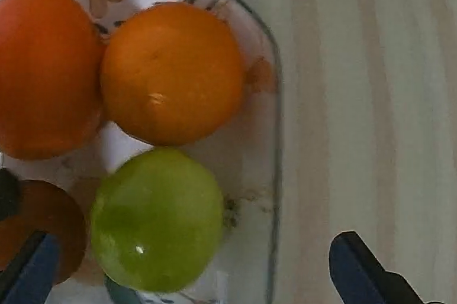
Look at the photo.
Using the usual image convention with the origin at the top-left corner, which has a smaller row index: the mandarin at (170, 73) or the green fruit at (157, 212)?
the mandarin
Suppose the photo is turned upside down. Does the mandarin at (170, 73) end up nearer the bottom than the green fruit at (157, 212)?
yes
